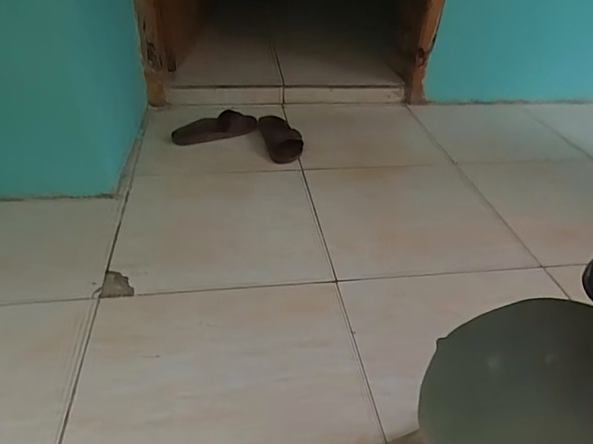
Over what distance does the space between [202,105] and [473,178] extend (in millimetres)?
818

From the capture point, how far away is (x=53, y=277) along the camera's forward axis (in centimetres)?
79.5

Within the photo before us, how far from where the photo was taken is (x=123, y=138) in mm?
1369

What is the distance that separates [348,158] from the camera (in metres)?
1.18

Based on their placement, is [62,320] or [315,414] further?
[62,320]

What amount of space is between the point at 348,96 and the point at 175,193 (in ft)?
2.44

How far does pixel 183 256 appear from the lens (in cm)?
85.0

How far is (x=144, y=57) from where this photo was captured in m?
1.31

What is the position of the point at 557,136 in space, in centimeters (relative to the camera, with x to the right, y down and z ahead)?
(97.4, -32.0, 175.0)

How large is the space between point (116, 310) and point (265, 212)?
0.35m

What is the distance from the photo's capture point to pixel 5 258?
2.652ft

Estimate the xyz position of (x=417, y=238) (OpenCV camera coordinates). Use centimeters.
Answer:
(23.4, 3.2, 91.0)

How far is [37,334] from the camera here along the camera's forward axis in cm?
68.5

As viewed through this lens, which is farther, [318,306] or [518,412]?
[318,306]

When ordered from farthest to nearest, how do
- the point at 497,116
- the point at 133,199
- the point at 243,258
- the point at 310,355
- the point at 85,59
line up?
the point at 497,116 → the point at 85,59 → the point at 133,199 → the point at 243,258 → the point at 310,355

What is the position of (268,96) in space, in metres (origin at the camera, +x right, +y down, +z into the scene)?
(-0.089, -0.393, 1.470)

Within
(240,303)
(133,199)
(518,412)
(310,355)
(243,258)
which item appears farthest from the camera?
(133,199)

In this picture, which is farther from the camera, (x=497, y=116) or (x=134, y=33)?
(x=497, y=116)

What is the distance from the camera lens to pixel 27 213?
2.987ft

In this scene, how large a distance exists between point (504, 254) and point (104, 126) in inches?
42.68

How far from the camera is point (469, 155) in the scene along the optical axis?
1.57m

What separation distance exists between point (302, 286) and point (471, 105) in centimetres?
117.4

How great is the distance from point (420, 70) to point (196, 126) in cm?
80.3
